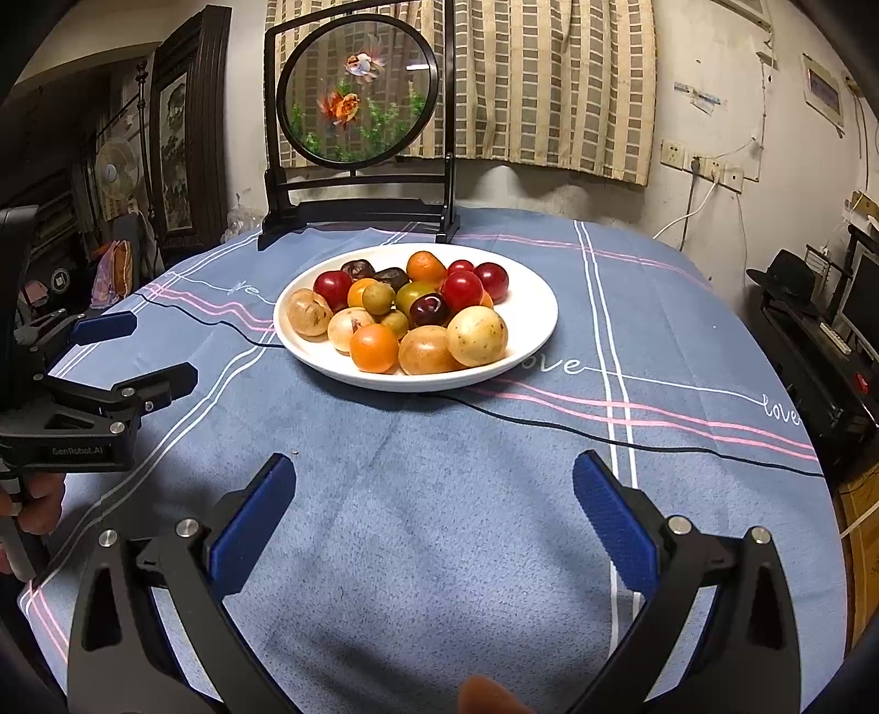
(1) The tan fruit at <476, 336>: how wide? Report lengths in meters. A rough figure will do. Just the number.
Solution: 0.04
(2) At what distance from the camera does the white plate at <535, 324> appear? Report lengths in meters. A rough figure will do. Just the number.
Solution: 0.28
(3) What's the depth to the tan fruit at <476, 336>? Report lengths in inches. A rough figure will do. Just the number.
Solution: 8
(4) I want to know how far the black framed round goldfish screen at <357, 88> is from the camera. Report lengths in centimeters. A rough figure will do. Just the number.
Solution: 42
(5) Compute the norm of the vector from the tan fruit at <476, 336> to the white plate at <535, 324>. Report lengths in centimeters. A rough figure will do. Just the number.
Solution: 10
